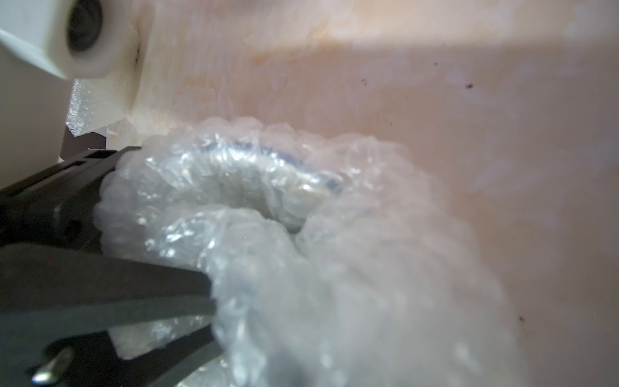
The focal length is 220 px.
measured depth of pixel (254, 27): 15.8 cm.
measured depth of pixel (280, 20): 14.1 cm.
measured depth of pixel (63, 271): 5.5 cm.
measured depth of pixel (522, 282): 7.4 cm.
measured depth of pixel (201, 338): 8.2 cm.
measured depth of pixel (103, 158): 11.3 cm.
